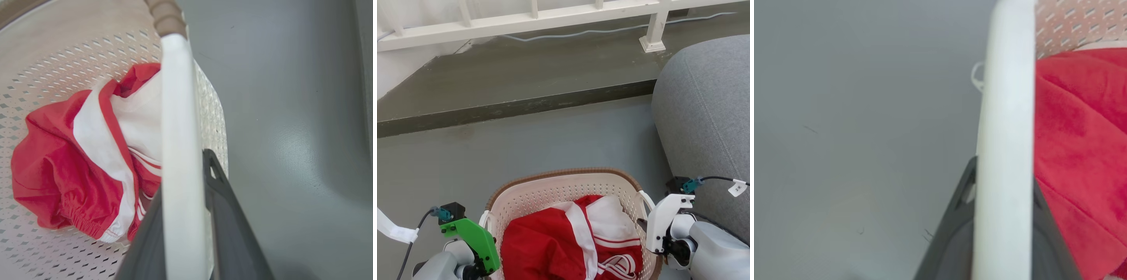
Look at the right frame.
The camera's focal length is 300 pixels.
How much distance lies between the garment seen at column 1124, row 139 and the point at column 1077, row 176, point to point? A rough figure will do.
Approximately 29 mm

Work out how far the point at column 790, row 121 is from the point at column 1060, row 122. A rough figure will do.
Approximately 229 mm

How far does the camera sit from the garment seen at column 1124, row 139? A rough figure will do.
Approximately 120 mm

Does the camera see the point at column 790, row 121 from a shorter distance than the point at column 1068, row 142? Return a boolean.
False

